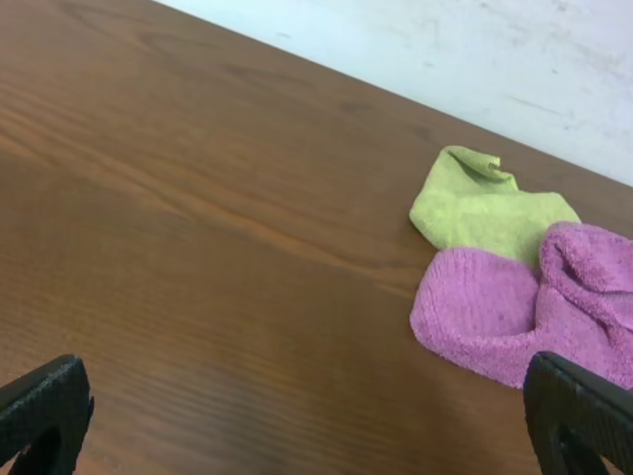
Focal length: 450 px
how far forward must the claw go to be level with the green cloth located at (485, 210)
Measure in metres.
0.29 metres.

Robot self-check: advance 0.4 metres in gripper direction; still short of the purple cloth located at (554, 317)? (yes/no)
No.

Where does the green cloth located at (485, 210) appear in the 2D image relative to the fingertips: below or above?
Above.

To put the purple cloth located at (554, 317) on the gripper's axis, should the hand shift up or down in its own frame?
Down.

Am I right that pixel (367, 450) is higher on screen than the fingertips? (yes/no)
No.

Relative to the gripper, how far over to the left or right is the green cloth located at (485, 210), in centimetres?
16 centimetres right.

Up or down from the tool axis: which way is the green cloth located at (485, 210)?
Down.

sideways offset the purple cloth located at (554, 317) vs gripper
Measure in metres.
0.17 metres right.

